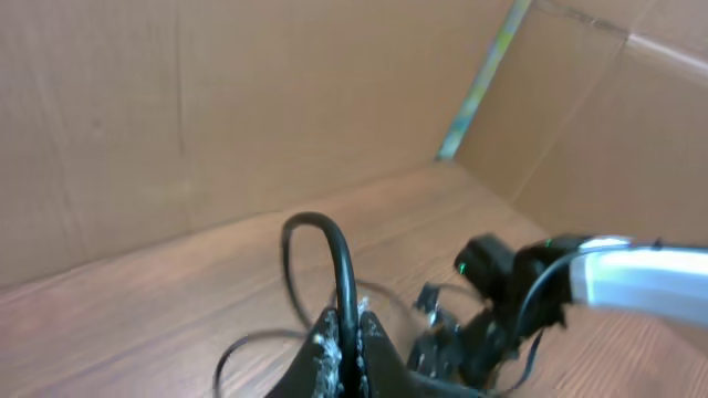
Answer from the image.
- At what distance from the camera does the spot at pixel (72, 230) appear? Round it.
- Somewhere near 50cm.
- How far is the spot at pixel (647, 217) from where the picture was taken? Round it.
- Around 72cm.
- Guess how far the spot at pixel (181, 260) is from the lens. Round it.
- It's 59cm away.
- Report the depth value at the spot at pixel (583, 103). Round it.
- Depth: 76cm.
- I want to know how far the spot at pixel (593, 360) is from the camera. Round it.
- Somewhere near 63cm.
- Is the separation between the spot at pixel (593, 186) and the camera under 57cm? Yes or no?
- No
